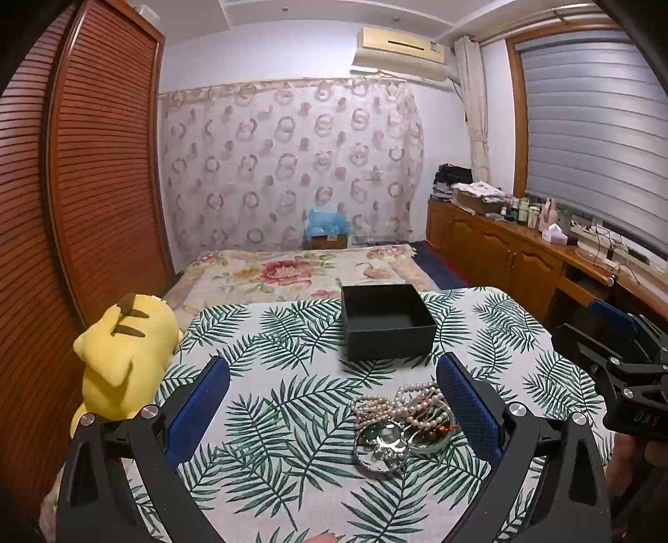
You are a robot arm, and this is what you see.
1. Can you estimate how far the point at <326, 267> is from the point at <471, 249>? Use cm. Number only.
116.4
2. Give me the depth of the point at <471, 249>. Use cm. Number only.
174.0
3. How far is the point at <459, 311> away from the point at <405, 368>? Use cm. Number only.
20.0
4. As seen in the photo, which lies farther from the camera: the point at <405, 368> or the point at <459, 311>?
point at <459, 311>
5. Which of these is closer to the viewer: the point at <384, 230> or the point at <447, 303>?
point at <447, 303>
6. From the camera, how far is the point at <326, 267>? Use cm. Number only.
137.0
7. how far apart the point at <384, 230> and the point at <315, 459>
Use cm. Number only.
225.0
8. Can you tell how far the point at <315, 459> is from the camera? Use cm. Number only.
22.4
